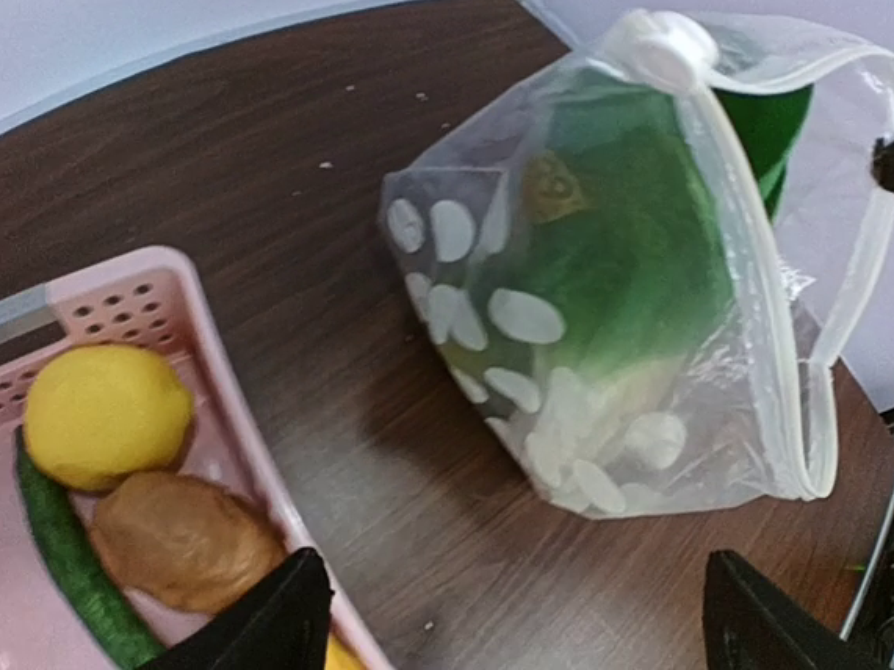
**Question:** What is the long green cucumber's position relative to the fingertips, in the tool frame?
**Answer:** 17.1cm left, 10.1cm down and 2.0cm forward.

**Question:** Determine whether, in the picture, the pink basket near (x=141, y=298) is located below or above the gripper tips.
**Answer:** The pink basket near (x=141, y=298) appears above the gripper tips in the picture.

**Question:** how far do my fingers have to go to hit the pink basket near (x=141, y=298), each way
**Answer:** It needs 16.2cm left, 1.4cm up and 11.0cm forward.

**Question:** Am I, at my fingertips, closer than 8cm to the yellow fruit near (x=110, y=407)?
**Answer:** no

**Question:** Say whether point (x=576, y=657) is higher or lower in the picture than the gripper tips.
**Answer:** Point (x=576, y=657) is lower in the picture.

